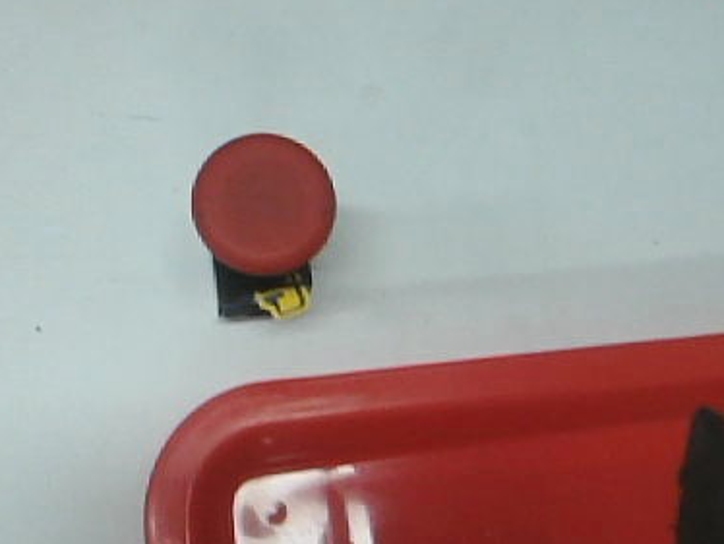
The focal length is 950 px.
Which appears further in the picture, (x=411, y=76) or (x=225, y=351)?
(x=411, y=76)

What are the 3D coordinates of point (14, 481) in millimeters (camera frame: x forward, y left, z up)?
(291, 108, -65)

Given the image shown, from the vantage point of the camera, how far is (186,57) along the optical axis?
13.29 inches

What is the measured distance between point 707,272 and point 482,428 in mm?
106

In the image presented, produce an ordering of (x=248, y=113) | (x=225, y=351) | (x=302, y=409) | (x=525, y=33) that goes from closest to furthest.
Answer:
(x=302, y=409), (x=225, y=351), (x=248, y=113), (x=525, y=33)

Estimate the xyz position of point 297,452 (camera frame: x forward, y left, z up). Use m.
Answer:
(0.296, 0.020, -0.056)

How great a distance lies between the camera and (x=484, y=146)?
13.63 inches

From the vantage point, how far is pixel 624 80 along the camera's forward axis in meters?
0.36

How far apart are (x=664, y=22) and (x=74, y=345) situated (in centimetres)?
25.0

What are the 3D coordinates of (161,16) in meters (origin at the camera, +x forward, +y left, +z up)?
(0.340, 0.072, 0.092)

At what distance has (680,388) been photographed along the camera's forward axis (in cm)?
30.6

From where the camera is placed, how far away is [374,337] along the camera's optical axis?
0.32 m

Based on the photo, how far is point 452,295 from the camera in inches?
12.96

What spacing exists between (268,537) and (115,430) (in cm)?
5.9

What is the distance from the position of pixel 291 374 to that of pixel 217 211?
3.31 inches

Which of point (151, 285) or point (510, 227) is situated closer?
point (151, 285)

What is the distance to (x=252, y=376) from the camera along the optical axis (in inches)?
12.26

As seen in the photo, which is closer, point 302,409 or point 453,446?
point 302,409

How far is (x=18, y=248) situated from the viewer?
31.0 cm

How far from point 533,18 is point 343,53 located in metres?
0.07

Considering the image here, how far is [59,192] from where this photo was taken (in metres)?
0.32

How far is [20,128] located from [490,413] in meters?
0.18

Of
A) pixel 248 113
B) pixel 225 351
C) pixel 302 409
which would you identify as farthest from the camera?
pixel 248 113
